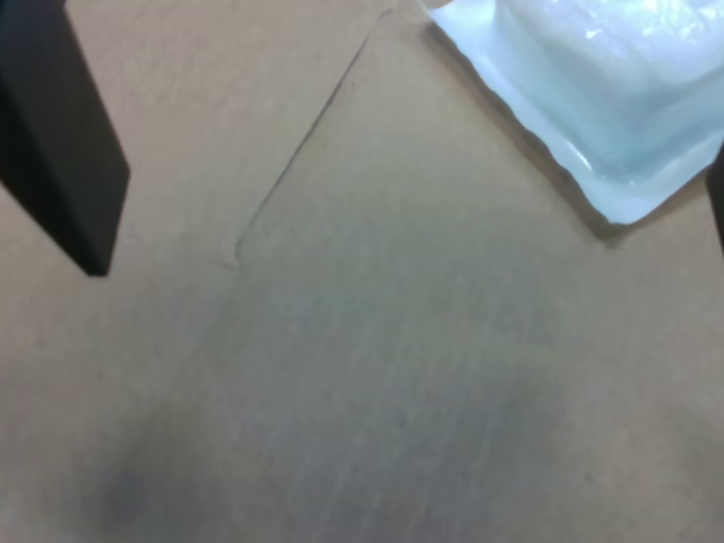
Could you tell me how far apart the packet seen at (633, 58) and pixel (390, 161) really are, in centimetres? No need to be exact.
Best guess: 5 cm.
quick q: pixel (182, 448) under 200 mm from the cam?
yep
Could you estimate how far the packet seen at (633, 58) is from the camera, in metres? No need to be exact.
It's about 0.16 m away.
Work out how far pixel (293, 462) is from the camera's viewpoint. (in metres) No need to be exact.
Looks like 0.14 m.
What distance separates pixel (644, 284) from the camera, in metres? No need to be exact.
Approximately 0.16 m.
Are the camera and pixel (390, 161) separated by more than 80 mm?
yep
